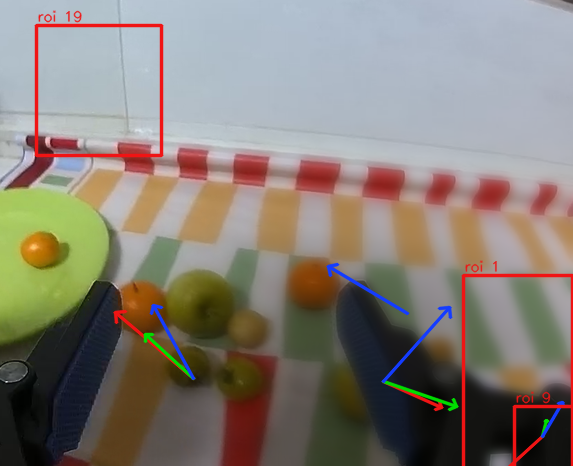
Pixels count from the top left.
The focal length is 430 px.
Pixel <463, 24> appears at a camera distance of 14.6 inches.
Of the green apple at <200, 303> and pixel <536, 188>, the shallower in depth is the green apple at <200, 303>.
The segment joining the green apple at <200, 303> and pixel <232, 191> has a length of 8.0 inches.
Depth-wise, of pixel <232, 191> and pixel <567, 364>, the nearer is pixel <567, 364>.
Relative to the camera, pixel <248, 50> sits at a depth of 15.9 inches.
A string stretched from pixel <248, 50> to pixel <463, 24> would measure 8.9 inches.
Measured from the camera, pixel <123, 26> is 15.5 inches away.
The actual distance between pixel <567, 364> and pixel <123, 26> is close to 21.4 inches.
